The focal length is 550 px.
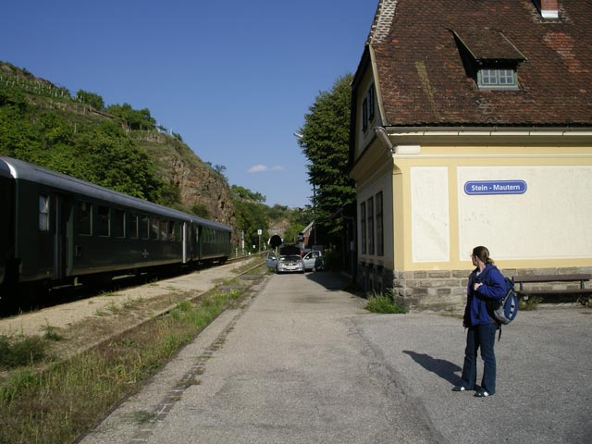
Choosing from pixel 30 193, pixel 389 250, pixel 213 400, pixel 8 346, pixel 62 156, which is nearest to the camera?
pixel 213 400

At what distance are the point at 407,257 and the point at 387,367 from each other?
585 cm

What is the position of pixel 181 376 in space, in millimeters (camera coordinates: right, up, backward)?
(-1342, -1809, -6469)

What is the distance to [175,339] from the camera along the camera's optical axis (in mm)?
8680

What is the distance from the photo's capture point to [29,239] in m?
10.9

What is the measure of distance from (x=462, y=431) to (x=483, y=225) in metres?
8.89

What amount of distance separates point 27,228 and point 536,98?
11.8 m

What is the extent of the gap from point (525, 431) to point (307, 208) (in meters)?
31.1

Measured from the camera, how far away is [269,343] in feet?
28.4

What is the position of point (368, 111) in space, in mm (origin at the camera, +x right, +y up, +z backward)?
(2084, 3172, -15805)

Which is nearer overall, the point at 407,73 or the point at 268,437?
the point at 268,437

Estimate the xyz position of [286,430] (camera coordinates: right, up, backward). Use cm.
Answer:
(-8, -169, -447)

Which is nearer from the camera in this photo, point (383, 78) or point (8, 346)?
point (8, 346)

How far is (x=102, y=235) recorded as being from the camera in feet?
49.9

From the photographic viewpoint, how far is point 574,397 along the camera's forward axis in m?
5.29

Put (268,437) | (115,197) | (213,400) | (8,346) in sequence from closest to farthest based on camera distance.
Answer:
(268,437)
(213,400)
(8,346)
(115,197)

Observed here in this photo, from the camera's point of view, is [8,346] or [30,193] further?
[30,193]

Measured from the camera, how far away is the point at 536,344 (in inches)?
317

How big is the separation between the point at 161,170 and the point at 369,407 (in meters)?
75.6

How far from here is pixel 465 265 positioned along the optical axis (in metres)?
12.5

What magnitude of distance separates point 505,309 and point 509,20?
12723 mm

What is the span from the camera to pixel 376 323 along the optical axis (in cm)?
1059

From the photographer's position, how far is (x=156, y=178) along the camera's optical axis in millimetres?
61781
